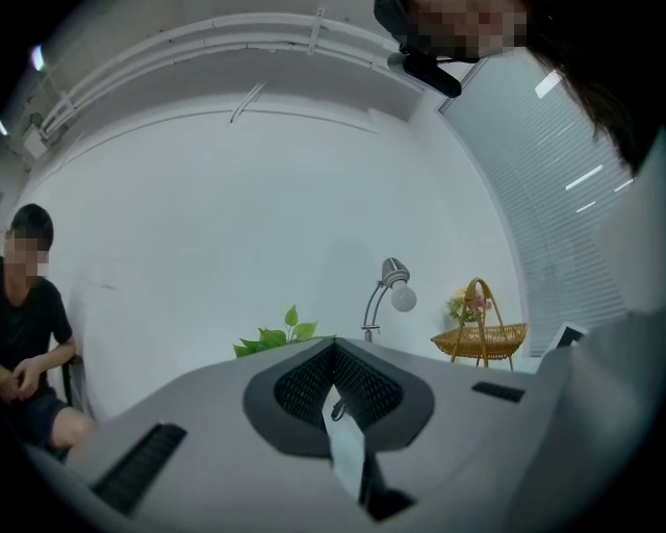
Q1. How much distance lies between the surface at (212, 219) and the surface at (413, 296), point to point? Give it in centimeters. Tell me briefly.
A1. A string stretched from the surface at (212, 219) to the surface at (413, 296) would measure 64 cm.

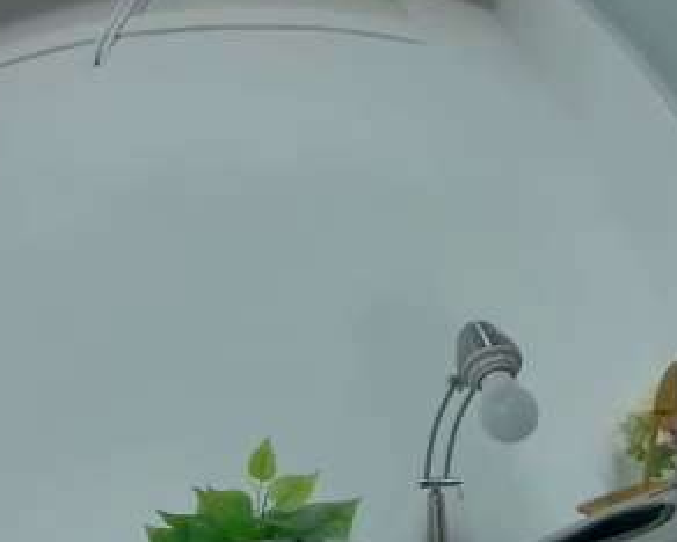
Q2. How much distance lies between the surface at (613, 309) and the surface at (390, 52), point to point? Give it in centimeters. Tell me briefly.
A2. A string stretched from the surface at (613, 309) to the surface at (390, 52) would measure 86 cm.

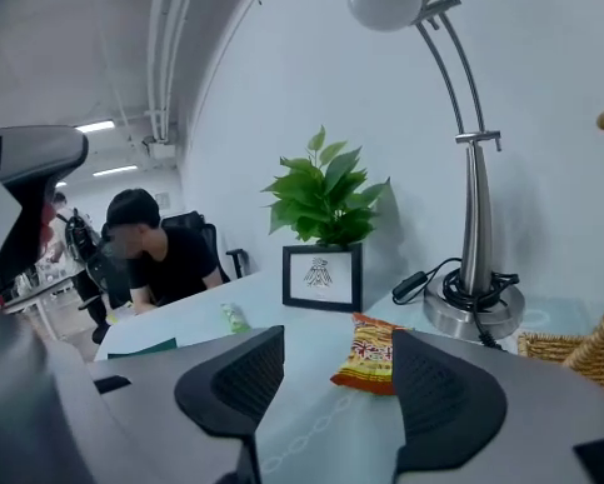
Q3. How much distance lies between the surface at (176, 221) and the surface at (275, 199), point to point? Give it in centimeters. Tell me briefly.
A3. A string stretched from the surface at (176, 221) to the surface at (275, 199) would measure 122 cm.

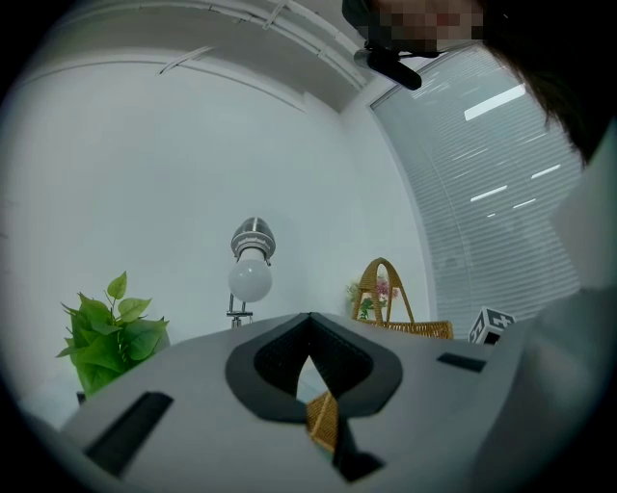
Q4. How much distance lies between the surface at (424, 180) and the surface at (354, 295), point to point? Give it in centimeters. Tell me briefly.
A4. A string stretched from the surface at (424, 180) to the surface at (354, 295) would measure 68 cm.

